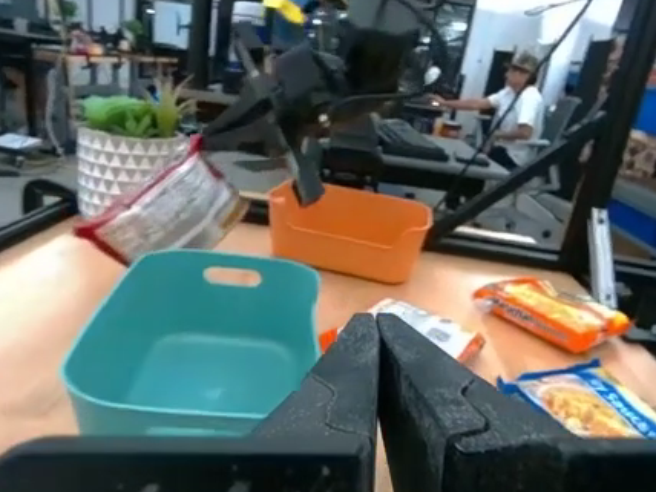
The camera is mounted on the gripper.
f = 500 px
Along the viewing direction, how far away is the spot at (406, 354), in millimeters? 82
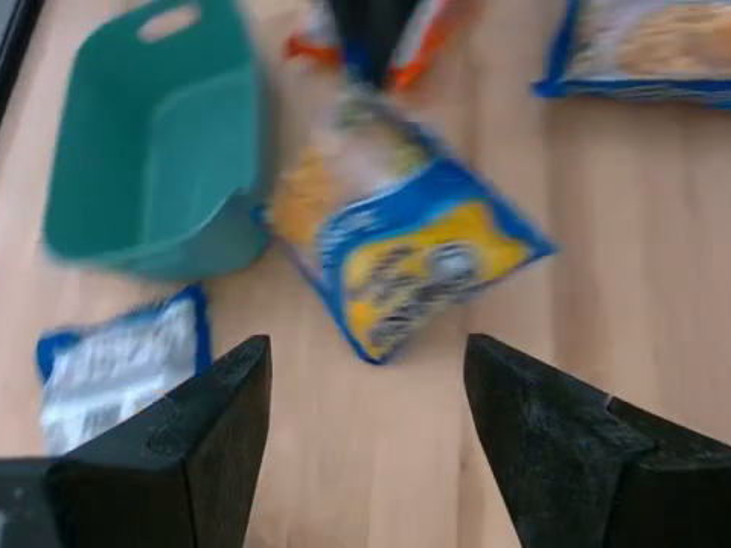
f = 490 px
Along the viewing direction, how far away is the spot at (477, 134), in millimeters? 324
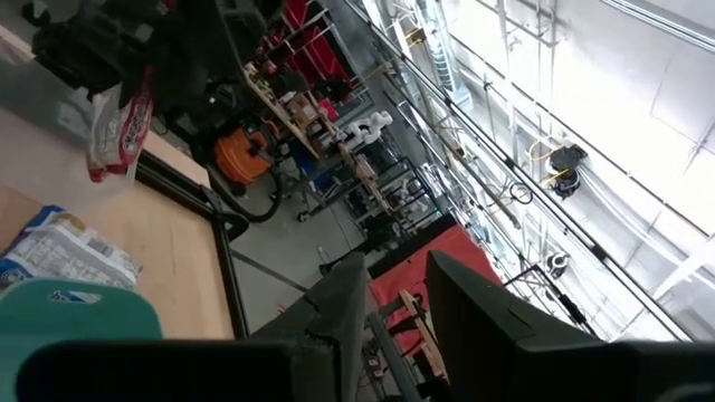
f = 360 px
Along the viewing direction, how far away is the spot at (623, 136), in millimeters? 3416
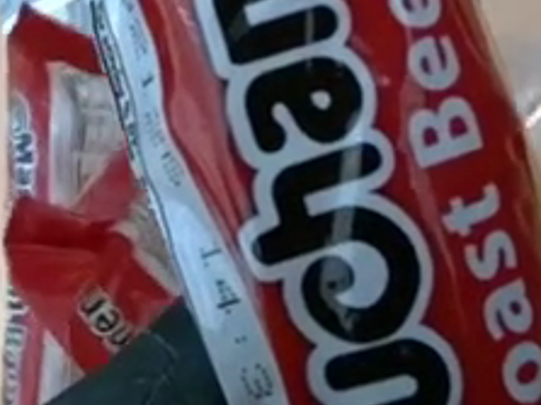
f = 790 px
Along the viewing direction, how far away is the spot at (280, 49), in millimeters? 61
